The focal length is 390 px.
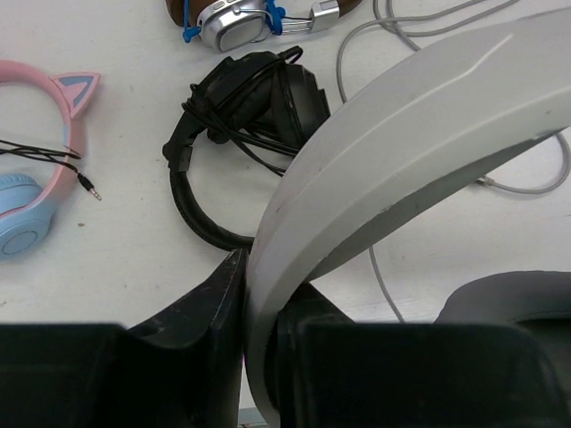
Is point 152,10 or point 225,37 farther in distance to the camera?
point 152,10

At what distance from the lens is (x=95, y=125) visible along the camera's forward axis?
1.334 feet

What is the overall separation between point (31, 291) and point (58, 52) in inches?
10.08

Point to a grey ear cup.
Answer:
(524, 302)

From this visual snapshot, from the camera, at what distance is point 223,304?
0.304 feet

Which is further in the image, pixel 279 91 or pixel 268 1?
pixel 268 1

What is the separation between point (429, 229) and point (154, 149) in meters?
0.293

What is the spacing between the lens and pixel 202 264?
0.400m

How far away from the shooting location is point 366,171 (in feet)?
0.250

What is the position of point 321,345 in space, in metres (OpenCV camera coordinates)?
(0.003, 0.011, 0.034)

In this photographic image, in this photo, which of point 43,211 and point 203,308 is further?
point 43,211

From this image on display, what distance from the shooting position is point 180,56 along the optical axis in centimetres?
40.6

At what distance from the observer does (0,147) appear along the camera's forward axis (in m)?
0.406

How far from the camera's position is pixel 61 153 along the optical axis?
366 millimetres

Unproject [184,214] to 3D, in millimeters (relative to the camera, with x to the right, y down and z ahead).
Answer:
(-95, 0, 365)

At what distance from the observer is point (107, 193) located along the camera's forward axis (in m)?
0.405

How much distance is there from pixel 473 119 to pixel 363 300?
347 millimetres

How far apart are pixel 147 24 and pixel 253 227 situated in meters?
0.242
